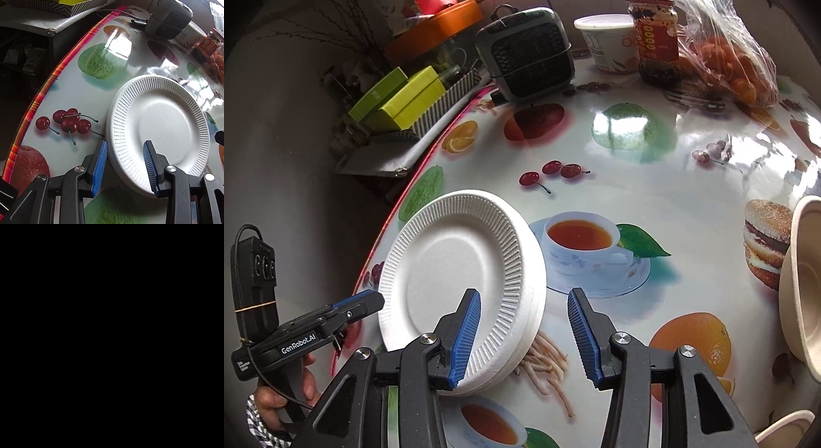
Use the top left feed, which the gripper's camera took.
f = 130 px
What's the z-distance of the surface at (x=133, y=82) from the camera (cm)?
Around 16.7 cm
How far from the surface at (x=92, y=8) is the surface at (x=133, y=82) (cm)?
Around 35.0 cm
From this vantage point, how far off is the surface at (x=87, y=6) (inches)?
Around 11.5 in
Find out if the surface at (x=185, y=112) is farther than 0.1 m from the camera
Yes
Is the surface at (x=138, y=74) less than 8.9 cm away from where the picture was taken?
No
